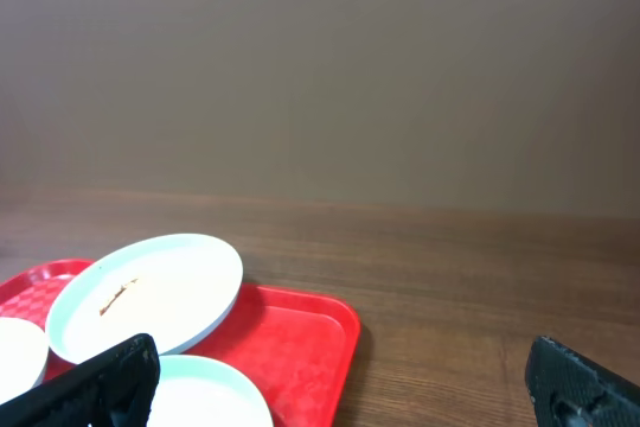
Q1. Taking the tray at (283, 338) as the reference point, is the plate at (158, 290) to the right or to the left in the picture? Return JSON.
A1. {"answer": "left"}

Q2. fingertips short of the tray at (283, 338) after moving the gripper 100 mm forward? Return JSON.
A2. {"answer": true}

